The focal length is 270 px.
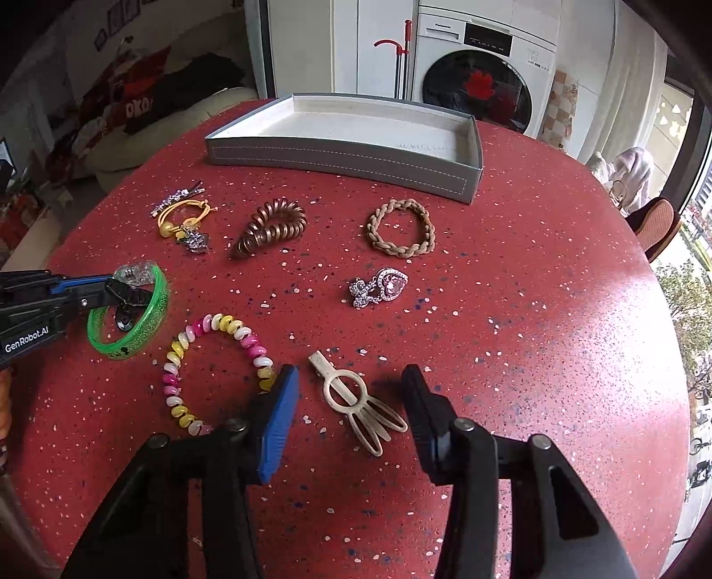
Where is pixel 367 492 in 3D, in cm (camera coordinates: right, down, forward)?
(0.8, 8.2, 9.8)

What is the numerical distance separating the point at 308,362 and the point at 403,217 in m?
0.131

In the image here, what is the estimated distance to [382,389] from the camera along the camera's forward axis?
126 millimetres

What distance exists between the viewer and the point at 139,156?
0.816 metres

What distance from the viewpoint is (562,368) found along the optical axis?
4.99 inches

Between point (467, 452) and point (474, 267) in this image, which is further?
point (474, 267)

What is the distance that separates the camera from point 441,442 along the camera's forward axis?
0.070 metres

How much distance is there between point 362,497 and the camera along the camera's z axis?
0.097 m

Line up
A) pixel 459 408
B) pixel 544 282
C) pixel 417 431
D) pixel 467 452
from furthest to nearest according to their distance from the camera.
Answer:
pixel 544 282 > pixel 459 408 > pixel 417 431 > pixel 467 452

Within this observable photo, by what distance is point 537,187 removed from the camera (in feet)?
0.817

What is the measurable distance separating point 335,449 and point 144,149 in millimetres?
1328

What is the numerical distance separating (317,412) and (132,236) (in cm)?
24.2

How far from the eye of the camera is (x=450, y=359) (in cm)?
13.4

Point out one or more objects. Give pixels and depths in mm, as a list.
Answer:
- cream hair clip [356,401]: 120 mm
- gray tray [338,156]: 218 mm

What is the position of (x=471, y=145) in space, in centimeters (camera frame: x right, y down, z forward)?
(14.6, -18.8, 26.2)

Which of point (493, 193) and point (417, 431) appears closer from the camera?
point (417, 431)

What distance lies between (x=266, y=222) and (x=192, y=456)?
17.1cm

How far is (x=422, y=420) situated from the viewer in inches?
3.29
